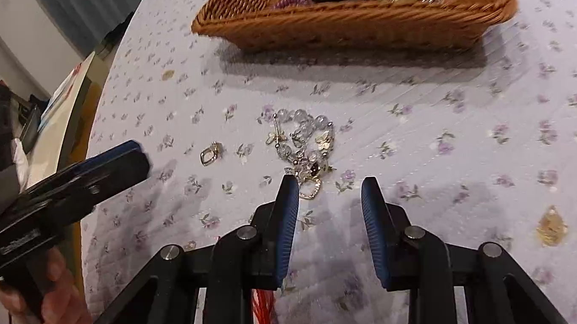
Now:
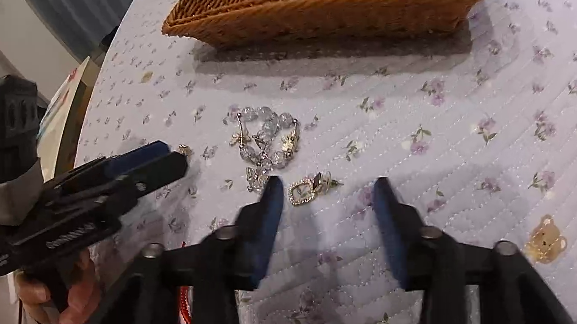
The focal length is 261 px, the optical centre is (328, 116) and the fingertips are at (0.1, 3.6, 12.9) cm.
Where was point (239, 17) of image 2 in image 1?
[279, 23]
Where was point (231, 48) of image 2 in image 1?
[259, 51]
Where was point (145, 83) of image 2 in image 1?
[167, 81]
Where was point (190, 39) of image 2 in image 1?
[216, 40]
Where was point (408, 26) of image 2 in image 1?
[432, 41]
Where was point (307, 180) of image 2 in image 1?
[345, 176]
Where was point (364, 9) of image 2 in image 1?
[395, 25]
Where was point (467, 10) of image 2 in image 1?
[485, 29]
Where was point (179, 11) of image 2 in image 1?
[208, 12]
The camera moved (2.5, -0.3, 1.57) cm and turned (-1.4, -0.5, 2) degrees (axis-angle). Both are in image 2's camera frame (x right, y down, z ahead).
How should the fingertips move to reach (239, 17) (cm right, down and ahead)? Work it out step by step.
In image 1: (279, 23)
Lens distortion: too large to triangulate
Estimated depth ≈ 16.4 cm
Right of the camera ≈ -6.2 cm
Down from the camera ≈ -6.9 cm
From the fingertips = (right, down, depth) - fingertips = (-6.2, -6.9, 16.4) - (0.1, 3.6, 12.9) = (-6.3, -10.5, 3.5) cm
If I closed now, would that point be between the fingertips? no
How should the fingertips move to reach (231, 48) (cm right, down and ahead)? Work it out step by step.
In image 1: (259, 51)
Lens distortion: too large to triangulate
Estimated depth ≈ 23.8 cm
Right of the camera ≈ -9.6 cm
Down from the camera ≈ -6.7 cm
From the fingertips = (right, down, depth) - fingertips = (-9.6, -6.7, 23.8) - (0.1, 3.6, 12.9) = (-9.7, -10.3, 10.9) cm
If I closed now, would that point be between the fingertips? no
